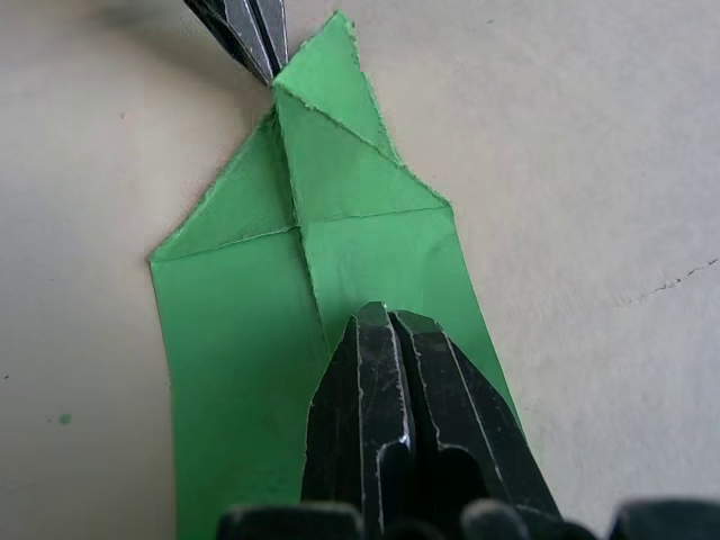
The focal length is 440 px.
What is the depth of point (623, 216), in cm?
11.7
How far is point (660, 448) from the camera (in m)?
0.094
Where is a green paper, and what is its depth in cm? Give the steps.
Position in the image: (316, 225)
Endpoints: (162, 325), (445, 200)
Apparent span = √((445 − 162)² + (325 − 200)²) = 309 px
Physical span ≈ 8.0 cm
Depth = focal length × physical span / apparent span = 440 × 8.0 / 309 = 11.4 cm
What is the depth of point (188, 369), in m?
0.103
